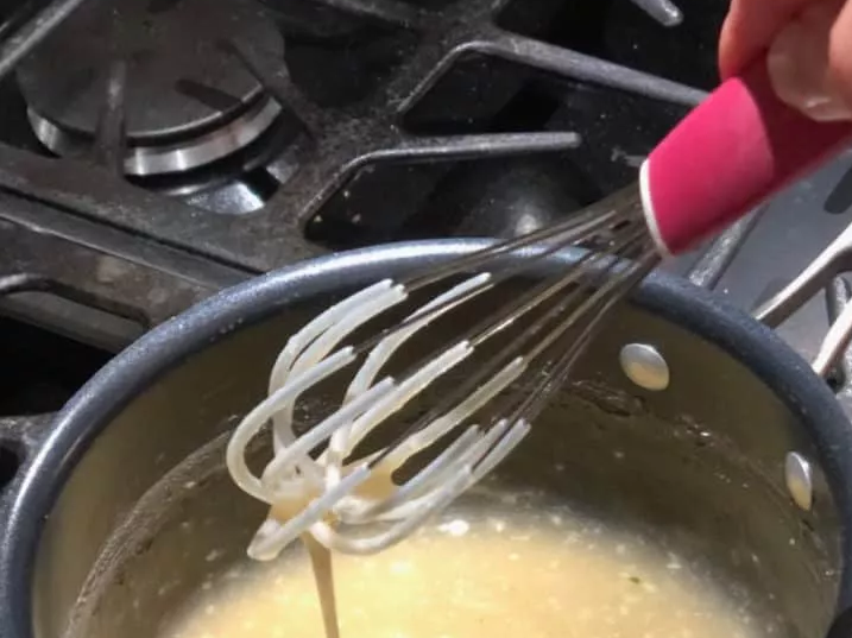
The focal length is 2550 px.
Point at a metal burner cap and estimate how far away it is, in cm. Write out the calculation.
Pixel: (158, 75)
Edges: (19, 84), (283, 63)
Span in pixels = √((283 − 19)² + (84 − 63)²) = 265 px
True span ≈ 7.9 cm
Distance = focal length × true span / span in pixels = 2550 × 7.9 / 265 = 76.0 cm
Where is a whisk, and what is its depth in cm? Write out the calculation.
Pixel: (499, 339)
Edges: (251, 543), (791, 111)
Span in pixels = √((791 − 251)² + (543 − 111)²) = 692 px
True span ≈ 15.9 cm
Distance = focal length × true span / span in pixels = 2550 × 15.9 / 692 = 58.6 cm
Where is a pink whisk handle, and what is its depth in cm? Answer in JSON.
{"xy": [731, 160], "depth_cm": 51.8}
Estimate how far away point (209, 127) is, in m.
0.757
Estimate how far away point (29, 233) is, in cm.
70.7
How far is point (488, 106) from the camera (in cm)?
77.0
